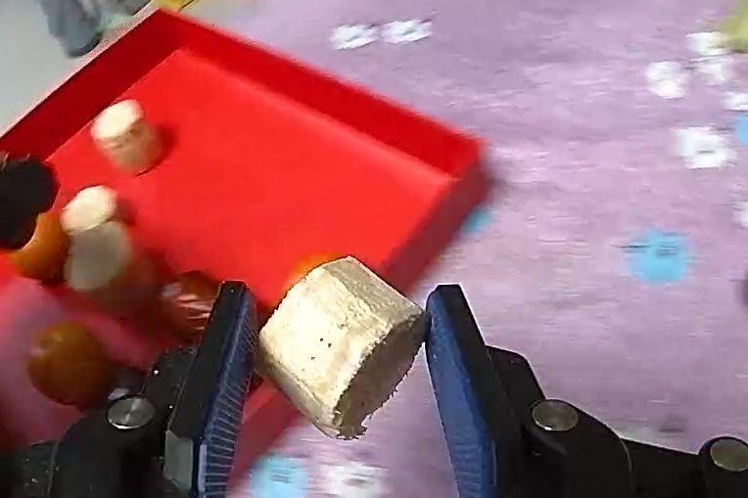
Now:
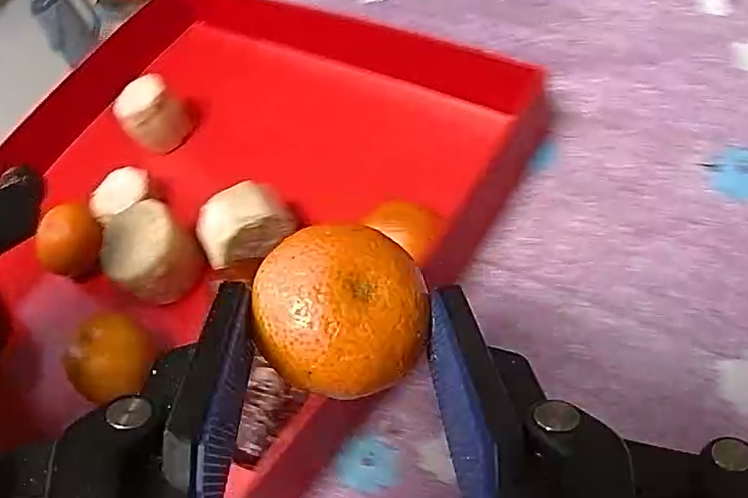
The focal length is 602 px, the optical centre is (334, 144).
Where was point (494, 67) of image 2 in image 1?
[437, 132]
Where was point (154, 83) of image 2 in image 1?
[131, 109]
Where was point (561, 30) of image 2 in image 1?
[513, 98]
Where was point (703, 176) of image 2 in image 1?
[623, 256]
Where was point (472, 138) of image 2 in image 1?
[410, 196]
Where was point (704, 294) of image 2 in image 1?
[602, 367]
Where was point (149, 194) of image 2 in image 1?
[115, 215]
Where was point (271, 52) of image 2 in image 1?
[244, 88]
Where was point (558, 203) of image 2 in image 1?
[482, 267]
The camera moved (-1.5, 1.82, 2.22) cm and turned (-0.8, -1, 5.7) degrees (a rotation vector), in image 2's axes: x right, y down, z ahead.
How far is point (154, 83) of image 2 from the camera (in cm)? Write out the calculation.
Match in image 1: (131, 109)
Lens distortion: too large to triangulate
Depth by eye ≈ 28.1 cm
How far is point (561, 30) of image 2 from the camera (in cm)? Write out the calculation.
Match in image 1: (513, 98)
Lens distortion: too large to triangulate
Depth by eye ≈ 27.2 cm
